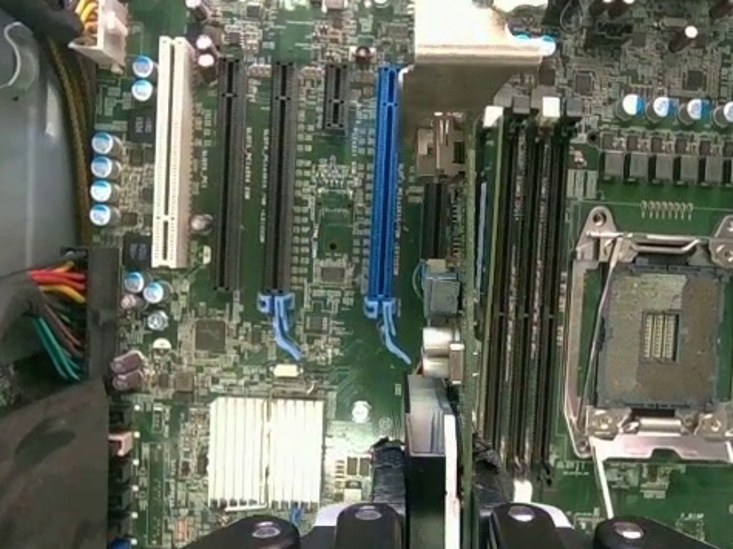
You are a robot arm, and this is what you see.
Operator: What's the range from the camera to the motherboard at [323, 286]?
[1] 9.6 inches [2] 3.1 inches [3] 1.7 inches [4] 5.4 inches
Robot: 1
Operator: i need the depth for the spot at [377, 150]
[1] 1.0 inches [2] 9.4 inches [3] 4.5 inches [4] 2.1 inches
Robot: 2
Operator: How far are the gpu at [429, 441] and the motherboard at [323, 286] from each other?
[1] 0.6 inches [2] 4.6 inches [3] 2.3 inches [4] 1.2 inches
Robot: 2
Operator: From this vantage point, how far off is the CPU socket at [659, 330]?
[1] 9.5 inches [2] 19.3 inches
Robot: 1
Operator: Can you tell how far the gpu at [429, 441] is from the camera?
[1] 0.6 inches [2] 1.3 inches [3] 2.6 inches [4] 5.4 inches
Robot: 4
